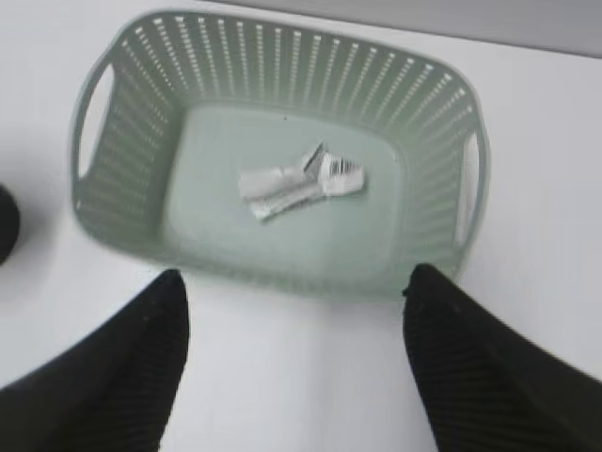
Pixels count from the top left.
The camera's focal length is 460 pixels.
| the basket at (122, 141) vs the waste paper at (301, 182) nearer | the basket |
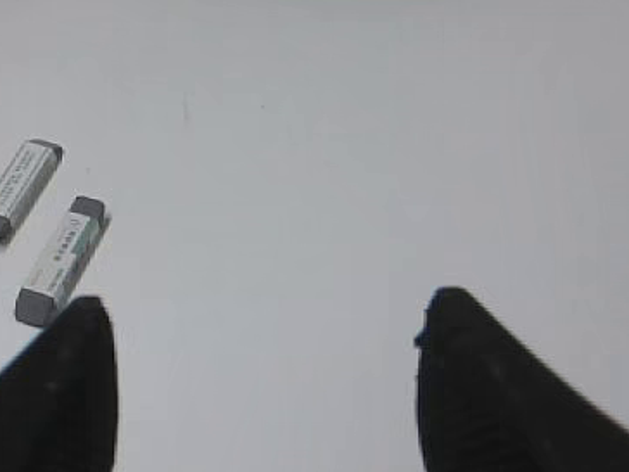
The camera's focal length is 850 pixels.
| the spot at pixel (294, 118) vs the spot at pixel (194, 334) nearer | the spot at pixel (194, 334) |
